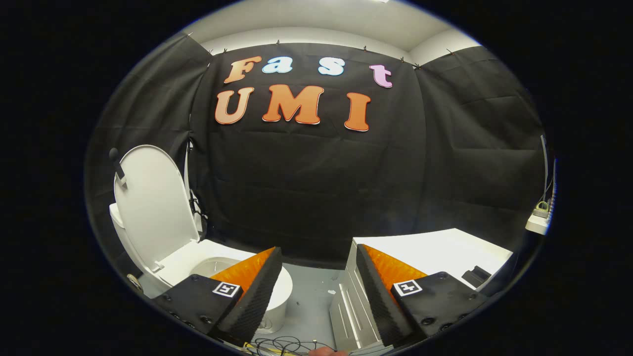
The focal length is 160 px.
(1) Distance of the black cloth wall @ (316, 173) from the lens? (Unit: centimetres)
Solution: 105.5
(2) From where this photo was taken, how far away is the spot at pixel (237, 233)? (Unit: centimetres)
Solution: 119.8
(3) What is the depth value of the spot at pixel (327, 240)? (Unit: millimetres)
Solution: 1146
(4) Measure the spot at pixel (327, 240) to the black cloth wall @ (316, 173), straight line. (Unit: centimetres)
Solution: 59.0
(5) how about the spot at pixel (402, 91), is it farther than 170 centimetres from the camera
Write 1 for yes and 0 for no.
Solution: 0
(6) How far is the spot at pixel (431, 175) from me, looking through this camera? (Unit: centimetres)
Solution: 107.7
